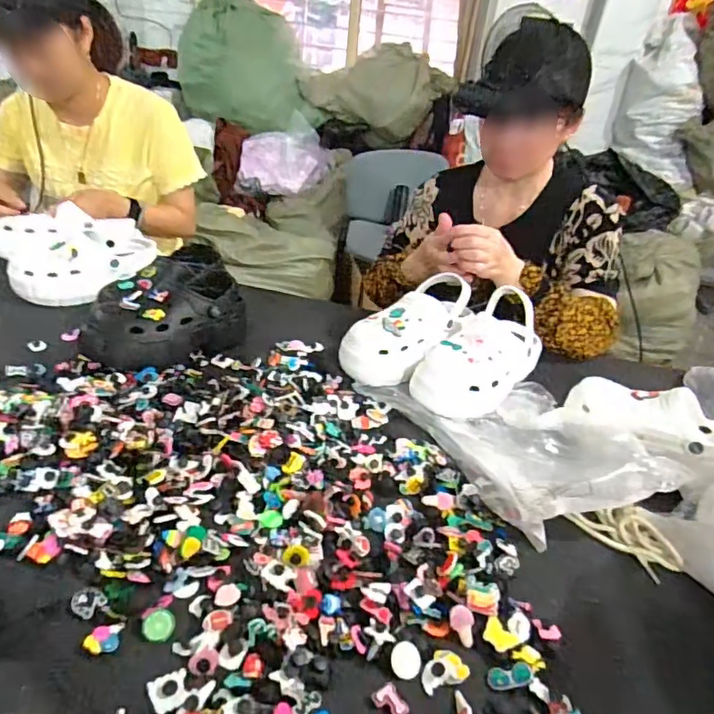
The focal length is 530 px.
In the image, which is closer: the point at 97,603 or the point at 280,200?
the point at 97,603

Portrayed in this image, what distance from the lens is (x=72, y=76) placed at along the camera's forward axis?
1.007 m

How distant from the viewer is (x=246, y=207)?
2.649 m

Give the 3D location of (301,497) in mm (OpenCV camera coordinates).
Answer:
(-61, 155, 585)

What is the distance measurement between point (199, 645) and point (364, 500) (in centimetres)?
22.9

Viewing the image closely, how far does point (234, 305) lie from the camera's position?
32.56 inches

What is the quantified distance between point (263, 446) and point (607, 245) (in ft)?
2.326

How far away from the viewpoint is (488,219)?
105.3 cm

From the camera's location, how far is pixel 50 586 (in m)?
0.486

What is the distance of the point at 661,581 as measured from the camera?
0.557m

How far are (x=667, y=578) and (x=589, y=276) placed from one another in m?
0.540

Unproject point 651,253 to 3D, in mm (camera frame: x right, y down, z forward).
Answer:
(1281, -448, 2310)

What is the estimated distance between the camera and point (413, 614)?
492 mm

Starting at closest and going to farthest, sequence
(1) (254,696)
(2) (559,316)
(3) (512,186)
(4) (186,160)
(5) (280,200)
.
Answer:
(1) (254,696)
(2) (559,316)
(3) (512,186)
(4) (186,160)
(5) (280,200)

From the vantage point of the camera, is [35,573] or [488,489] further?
[488,489]

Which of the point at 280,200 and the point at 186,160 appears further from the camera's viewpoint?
the point at 280,200

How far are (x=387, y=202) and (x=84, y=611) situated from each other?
2.275 m

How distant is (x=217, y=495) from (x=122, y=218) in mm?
722

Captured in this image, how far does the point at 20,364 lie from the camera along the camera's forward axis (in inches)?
29.98

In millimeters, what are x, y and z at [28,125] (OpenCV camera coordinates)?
(-689, -486, 1116)

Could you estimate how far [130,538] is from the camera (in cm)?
52.5

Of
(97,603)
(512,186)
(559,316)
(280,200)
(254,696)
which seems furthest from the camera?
(280,200)

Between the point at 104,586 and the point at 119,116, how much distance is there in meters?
0.969
